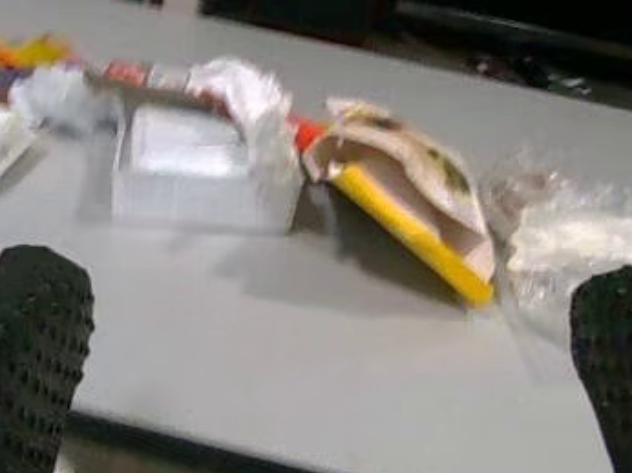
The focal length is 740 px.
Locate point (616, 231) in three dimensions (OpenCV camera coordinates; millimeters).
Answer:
(168, -3, 424)

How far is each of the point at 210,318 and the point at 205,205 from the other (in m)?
0.093

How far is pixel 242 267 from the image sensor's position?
0.389 metres

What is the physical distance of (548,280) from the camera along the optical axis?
0.404 m

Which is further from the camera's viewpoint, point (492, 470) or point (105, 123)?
point (105, 123)

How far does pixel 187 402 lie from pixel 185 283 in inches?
3.48

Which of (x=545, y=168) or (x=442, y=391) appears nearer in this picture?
(x=442, y=391)

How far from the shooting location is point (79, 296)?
0.094 m

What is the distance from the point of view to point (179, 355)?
315 millimetres

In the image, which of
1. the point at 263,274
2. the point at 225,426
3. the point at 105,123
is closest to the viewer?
the point at 225,426

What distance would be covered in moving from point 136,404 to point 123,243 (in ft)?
0.414

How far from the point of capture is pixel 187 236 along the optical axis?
1.337 ft

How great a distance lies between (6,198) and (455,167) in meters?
0.269

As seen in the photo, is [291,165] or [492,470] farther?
[291,165]

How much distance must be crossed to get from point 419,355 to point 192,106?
9.41 inches

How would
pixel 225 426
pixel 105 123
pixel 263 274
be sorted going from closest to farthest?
pixel 225 426 < pixel 263 274 < pixel 105 123

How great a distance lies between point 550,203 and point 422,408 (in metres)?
0.177

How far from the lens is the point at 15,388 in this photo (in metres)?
0.072

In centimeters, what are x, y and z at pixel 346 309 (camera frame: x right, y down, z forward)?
(1.5, 3.7, 37.3)

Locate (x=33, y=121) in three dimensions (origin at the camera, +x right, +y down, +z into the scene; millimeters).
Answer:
(-193, -78, 497)

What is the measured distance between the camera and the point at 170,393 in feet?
0.957

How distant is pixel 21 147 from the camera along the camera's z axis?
1.429 feet

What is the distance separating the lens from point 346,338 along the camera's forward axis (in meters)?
0.350
